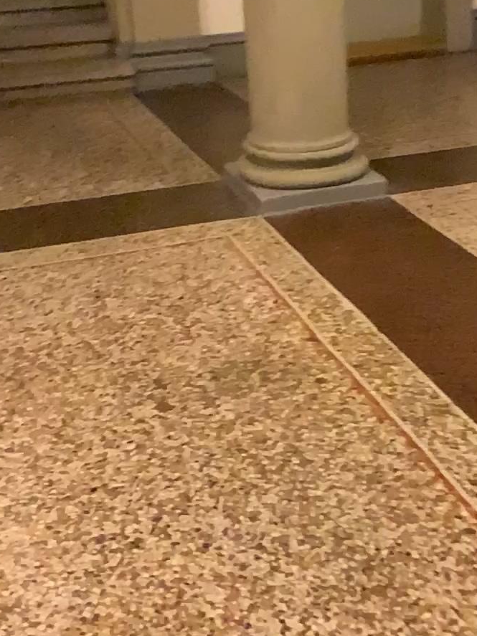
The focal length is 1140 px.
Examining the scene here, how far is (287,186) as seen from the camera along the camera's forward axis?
4.35 m

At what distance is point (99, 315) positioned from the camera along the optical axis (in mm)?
3506

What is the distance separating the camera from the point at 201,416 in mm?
2881

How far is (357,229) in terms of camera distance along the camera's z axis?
13.4ft

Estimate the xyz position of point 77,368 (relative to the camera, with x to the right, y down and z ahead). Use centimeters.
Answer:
(-44, 14, 316)

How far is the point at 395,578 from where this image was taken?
7.35ft

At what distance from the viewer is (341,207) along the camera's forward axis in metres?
4.30

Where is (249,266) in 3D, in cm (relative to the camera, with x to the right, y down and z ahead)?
(4, -17, 380)

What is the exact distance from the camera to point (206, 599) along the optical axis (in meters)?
2.22

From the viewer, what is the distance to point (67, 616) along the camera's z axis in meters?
2.20

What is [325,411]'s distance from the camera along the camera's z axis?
287 cm
